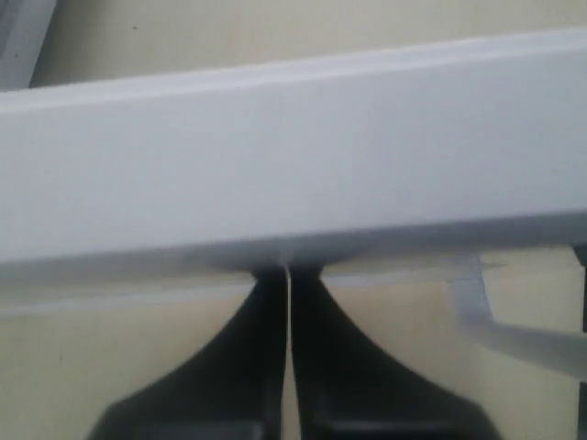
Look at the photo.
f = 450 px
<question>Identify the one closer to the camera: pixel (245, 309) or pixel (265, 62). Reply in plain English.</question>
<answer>The nearer one is pixel (245, 309).</answer>
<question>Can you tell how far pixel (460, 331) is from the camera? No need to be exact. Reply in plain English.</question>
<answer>0.29 m or so.</answer>
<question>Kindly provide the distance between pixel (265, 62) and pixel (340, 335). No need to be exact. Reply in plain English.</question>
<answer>Around 0.31 m, point to point.</answer>
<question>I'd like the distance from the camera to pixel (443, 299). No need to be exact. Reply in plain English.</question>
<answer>It's 0.29 m away.</answer>
